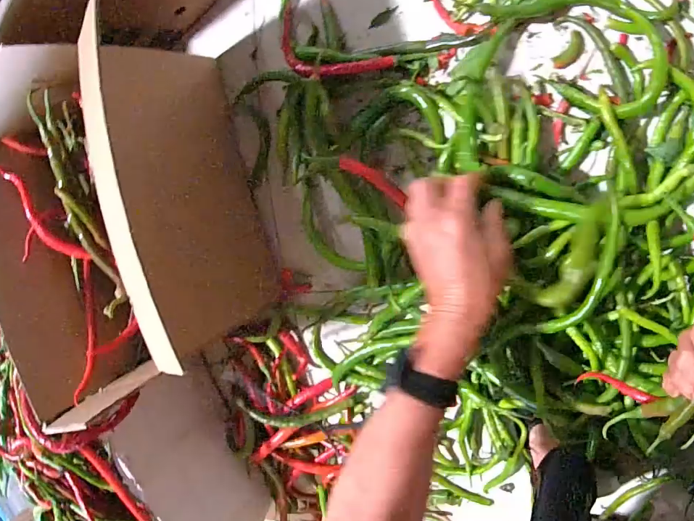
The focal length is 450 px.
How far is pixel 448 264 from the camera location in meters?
0.345

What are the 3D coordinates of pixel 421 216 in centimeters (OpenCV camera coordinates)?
(6.5, -3.8, 38.4)

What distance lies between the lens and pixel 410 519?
0.960 ft

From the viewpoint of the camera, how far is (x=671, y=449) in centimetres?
43.4

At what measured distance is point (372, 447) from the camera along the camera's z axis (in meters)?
0.311

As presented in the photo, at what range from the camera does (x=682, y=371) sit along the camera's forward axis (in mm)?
228

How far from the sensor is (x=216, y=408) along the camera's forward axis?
69.2 cm

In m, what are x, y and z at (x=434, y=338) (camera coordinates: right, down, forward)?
(0.067, 0.060, 0.335)

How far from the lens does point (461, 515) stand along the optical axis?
61.6 cm

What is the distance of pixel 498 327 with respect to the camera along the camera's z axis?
0.410 metres

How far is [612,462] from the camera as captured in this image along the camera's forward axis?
0.466 meters

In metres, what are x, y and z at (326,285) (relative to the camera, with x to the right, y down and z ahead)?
(-0.027, 0.031, 0.580)
